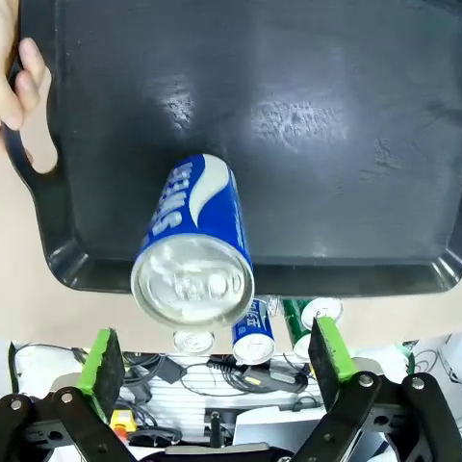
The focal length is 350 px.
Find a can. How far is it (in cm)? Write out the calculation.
Pixel: (252, 334)
Edge pixels: (232, 333), (271, 331)
Size in the image = sqrt((271 - 232)^2 + (333 - 331)^2) = 39 px
Real size: about 4.7 cm
Depth = focal length * real size / size in the image = 350 * 4.7 / 39 = 42.2 cm
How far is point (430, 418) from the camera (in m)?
0.071
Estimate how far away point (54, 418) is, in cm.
8.9
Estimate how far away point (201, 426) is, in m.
0.931
